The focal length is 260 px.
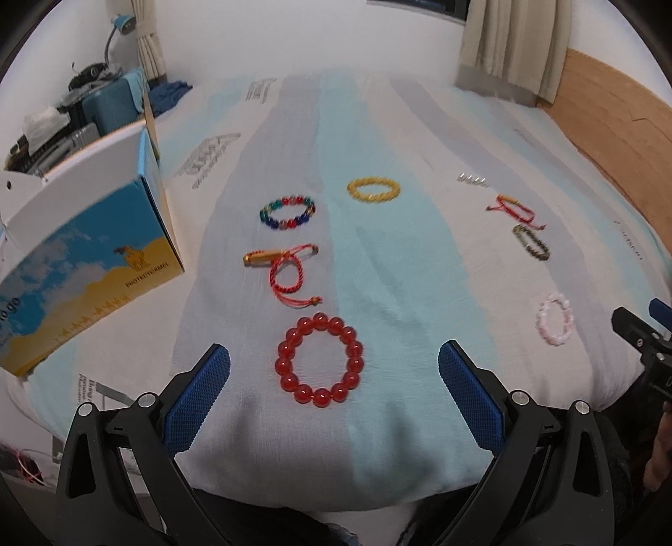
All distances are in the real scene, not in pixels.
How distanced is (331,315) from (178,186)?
0.34m

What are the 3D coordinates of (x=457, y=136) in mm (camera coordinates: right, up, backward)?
(323, 365, -553)

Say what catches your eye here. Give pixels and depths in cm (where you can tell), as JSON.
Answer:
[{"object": "multicolour bead bracelet", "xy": [288, 212]}, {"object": "gold tube", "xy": [263, 259], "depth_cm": 23.9}, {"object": "yellow bracelet", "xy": [373, 190]}, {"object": "striped bedspread", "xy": [378, 273], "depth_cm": 24.9}, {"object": "red bead bracelet", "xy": [319, 359]}]

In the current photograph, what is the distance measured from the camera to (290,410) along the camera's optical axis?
0.552 ft

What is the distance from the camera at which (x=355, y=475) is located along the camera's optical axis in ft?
0.46

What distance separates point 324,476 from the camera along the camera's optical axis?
13.9 centimetres

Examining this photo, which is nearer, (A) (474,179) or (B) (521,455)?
(B) (521,455)

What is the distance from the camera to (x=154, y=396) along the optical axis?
0.06m

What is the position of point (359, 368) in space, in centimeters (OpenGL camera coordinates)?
(2.0, -7.2, -19.1)

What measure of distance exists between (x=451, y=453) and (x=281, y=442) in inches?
5.01

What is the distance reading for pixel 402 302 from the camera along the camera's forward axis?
0.23 m

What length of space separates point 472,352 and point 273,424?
17.5cm

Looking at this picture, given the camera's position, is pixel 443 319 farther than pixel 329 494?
Yes

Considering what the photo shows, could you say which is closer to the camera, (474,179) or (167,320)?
(167,320)

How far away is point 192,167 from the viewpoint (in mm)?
396

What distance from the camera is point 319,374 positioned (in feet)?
0.62

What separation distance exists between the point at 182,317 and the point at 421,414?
22.0 cm

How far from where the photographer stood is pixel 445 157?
0.45 metres
